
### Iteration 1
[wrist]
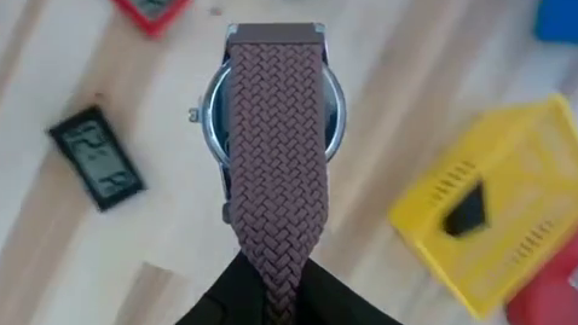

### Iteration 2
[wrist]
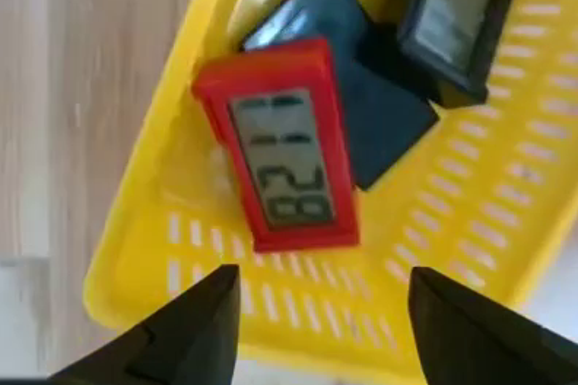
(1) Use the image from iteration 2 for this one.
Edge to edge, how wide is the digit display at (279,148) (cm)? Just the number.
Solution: 2.1
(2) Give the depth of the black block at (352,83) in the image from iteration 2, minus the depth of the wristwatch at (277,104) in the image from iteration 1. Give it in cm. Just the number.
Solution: 4.9
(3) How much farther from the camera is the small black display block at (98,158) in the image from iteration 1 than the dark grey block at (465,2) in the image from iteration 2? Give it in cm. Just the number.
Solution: 11.3
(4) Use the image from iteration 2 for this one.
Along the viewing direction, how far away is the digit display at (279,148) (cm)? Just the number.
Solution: 13.1
